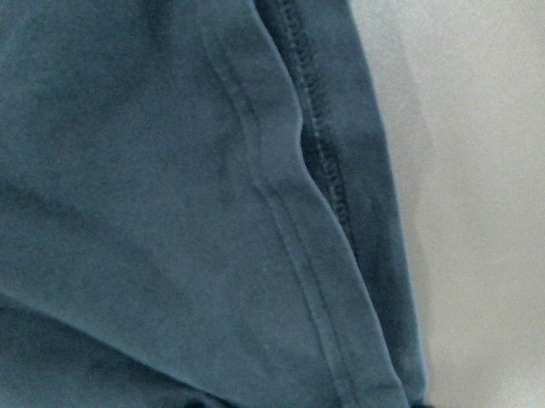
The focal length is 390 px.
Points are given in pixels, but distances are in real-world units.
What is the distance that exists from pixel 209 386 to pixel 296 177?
0.262ft

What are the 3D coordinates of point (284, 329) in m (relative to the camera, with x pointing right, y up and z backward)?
(0.004, -0.042, -0.132)

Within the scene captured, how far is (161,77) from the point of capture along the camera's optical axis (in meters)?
0.126

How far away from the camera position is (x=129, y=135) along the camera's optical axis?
13.1 cm

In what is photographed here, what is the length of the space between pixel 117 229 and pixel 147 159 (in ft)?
0.086

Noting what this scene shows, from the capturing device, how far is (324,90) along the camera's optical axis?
0.122 meters

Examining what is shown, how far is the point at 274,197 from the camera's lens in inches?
4.97

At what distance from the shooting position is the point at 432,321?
0.135 meters

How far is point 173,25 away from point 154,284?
0.085 metres

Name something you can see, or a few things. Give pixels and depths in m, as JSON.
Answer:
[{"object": "dark fabric", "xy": [170, 212], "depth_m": 0.134}]

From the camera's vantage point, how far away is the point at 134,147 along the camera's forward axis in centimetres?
13.1

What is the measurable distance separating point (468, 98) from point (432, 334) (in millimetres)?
81

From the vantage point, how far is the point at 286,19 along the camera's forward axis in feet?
0.388

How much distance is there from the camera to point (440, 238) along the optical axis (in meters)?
0.133

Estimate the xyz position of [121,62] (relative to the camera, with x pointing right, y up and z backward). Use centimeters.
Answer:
(-4.9, 4.5, -12.5)
